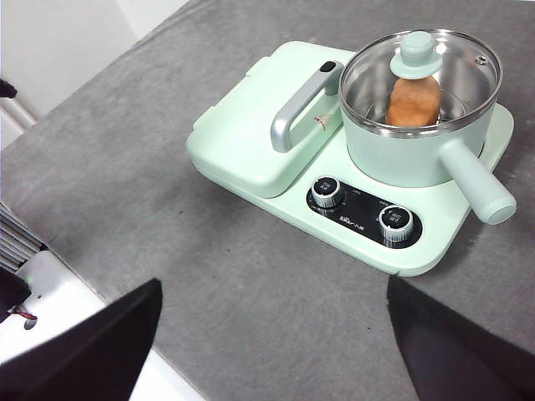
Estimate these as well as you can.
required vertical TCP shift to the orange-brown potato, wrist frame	up 29 mm
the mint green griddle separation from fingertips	370 mm
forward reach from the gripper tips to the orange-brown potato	289 mm
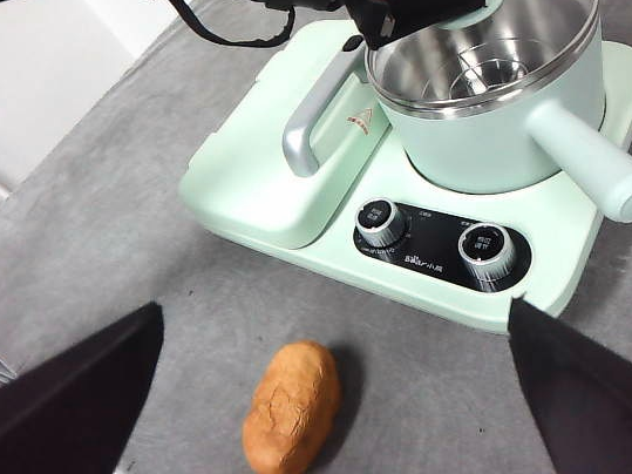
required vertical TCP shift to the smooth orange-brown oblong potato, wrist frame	down 186 mm
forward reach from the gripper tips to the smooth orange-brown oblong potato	182 mm
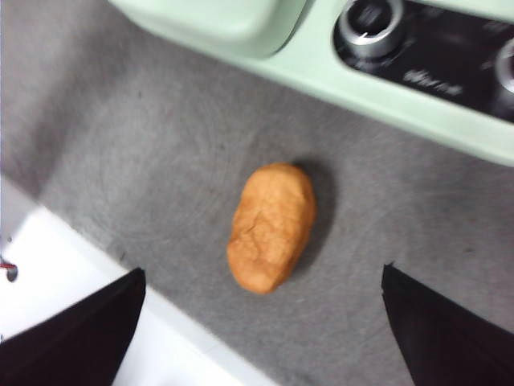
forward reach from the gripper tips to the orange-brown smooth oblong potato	115 mm
